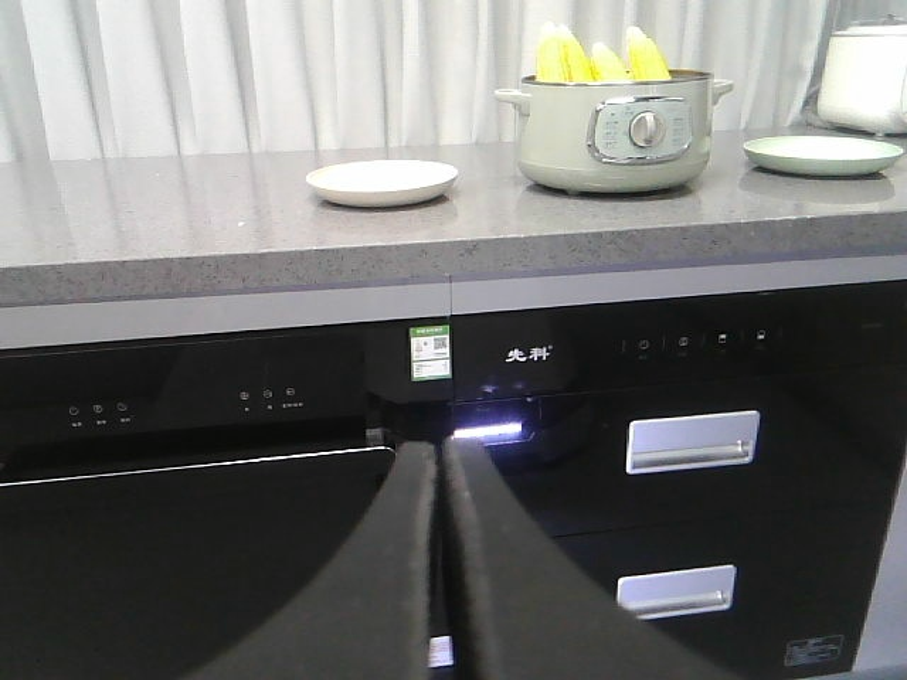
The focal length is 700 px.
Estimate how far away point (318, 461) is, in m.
0.792
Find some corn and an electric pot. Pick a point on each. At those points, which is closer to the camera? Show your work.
Corn: at (646, 60), depth ~ 93.2 cm
Electric pot: at (621, 135), depth ~ 80.4 cm
Comparison: 80.4 < 93.2
Answer: electric pot
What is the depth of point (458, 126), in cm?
134.9
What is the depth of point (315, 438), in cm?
78.6
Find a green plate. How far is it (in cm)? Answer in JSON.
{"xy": [798, 162], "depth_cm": 91.6}
